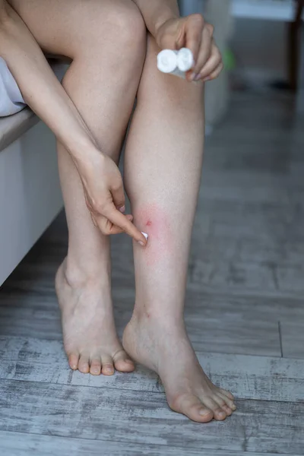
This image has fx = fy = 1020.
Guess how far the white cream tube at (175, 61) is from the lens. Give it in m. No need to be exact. 1.4
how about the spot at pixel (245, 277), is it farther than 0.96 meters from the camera yep
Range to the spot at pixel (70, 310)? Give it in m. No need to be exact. 1.7
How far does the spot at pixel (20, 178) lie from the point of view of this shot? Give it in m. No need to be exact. 1.7
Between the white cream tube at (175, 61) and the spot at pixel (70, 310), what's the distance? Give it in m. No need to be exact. 0.5
